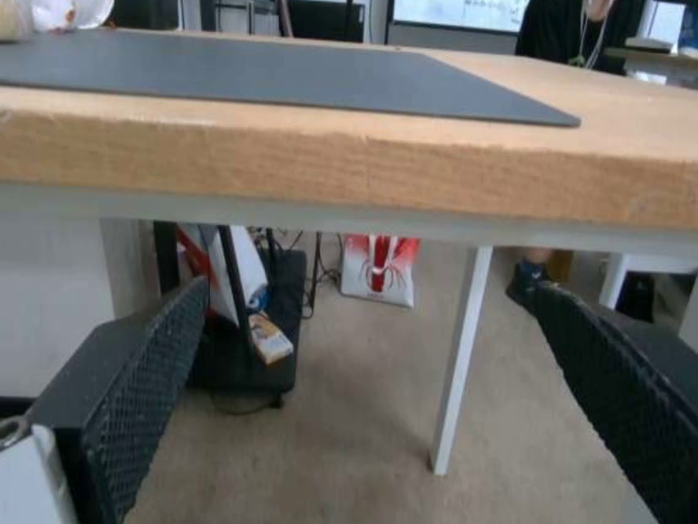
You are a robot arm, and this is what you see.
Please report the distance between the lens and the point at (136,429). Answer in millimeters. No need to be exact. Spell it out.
Seventy-six millimetres
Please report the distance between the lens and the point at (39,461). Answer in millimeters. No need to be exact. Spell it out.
Fifty-five millimetres
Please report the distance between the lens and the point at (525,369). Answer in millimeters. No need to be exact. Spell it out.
One thousand three hundred fifty-eight millimetres
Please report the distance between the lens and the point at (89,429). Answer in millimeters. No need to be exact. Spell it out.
Sixty-three millimetres
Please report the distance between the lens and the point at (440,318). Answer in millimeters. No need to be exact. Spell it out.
One thousand five hundred sixty-eight millimetres
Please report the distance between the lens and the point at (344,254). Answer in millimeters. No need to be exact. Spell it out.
One thousand five hundred eighty millimetres
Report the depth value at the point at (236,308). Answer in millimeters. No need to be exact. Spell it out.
One thousand ninety-five millimetres
